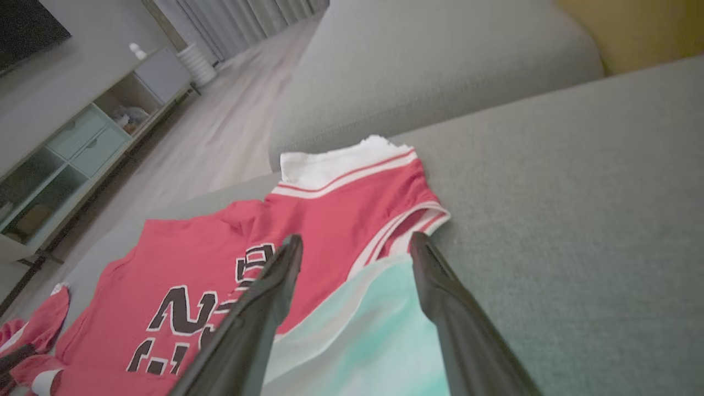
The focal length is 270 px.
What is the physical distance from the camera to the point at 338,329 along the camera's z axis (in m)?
0.14

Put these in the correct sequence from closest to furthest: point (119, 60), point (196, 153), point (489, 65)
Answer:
point (489, 65) → point (196, 153) → point (119, 60)

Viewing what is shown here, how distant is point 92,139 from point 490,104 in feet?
7.89

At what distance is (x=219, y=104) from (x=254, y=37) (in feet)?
5.46

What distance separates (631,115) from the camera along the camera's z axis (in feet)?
0.63

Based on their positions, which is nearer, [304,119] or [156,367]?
[156,367]

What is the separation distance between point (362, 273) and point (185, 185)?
159.9cm

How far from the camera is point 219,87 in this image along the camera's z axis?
2.60 m

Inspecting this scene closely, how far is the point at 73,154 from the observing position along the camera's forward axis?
1.64 metres

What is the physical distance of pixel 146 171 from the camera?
6.227 feet

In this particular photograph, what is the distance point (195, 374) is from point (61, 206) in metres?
2.37

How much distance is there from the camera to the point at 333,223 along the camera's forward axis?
22.3 centimetres

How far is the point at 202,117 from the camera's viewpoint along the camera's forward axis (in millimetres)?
2146

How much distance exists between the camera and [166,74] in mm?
2353

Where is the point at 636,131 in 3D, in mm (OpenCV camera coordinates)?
(198, -63, 180)

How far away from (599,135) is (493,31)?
30.7cm

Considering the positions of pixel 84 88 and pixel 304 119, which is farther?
pixel 84 88

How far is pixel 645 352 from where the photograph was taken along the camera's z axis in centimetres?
11.0

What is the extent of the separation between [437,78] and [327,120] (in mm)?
182

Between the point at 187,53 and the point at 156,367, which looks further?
the point at 187,53

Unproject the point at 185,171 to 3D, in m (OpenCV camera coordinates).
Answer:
(-0.976, -0.291, 1.577)

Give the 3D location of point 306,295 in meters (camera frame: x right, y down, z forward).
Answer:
(-0.032, 0.052, 0.190)

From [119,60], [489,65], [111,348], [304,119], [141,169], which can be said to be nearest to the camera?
[111,348]
